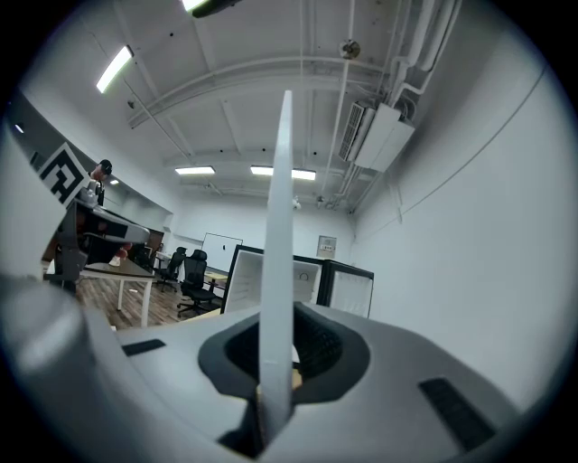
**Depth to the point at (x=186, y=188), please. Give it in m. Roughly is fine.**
3.8 metres

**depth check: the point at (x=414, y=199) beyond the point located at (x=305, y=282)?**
Yes

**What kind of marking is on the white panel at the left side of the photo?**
A black-and-white square marker pattern

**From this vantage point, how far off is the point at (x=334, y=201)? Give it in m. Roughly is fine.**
3.3 metres

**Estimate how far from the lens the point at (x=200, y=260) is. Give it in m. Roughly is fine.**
2.4 metres

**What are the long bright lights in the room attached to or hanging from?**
The ceiling

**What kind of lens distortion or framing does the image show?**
Fisheye view with dark corners

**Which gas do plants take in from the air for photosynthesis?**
Carbon dioxide

